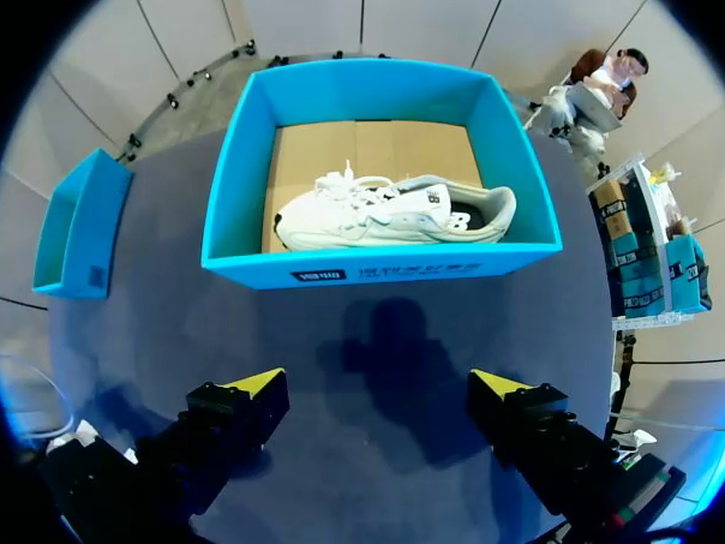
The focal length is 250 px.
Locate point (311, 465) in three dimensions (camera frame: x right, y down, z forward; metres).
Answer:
(-0.080, 0.281, 0.286)

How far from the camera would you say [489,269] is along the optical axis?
29.5 cm

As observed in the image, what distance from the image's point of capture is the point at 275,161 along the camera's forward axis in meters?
0.376

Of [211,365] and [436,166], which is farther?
[436,166]

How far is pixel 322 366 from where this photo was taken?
32.0cm

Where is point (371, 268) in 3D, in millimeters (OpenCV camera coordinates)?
(9, -4, 255)

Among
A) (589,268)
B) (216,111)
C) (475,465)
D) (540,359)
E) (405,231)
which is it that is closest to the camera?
(405,231)

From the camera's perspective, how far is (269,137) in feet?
1.180

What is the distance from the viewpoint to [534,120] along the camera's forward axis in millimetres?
1081

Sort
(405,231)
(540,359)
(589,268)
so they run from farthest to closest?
(589,268) > (540,359) > (405,231)

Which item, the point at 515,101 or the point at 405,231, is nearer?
the point at 405,231

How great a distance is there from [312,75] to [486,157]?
0.304 metres

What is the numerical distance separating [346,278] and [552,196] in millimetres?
438

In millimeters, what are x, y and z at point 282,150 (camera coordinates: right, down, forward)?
(-137, -206, 380)

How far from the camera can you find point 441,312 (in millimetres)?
336

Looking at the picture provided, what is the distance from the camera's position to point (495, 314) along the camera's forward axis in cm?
33.6

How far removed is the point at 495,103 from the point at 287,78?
1.035 ft

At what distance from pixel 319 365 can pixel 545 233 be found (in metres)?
0.331

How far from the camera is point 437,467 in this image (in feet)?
0.934

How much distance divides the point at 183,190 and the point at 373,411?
1.653 feet

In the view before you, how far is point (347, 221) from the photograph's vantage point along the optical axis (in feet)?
0.883

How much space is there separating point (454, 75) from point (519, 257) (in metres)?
0.295

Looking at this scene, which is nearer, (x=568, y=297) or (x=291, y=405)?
(x=291, y=405)
